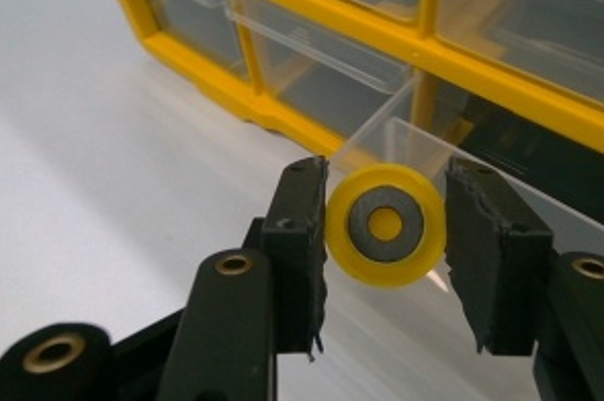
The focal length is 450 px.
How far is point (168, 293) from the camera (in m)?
0.241
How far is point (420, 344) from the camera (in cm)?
21.6
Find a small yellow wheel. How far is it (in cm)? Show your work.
Location: (385, 234)
Endpoints: (385, 164), (385, 285)
Apparent size = 285 − 164 = 121 px
Physical size ≈ 2.3 cm
Depth = focal length × physical size / apparent size = 450 × 2.3 / 121 = 8.6 cm
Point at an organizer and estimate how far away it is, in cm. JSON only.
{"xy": [508, 41], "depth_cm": 15.7}
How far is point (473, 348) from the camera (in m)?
0.214
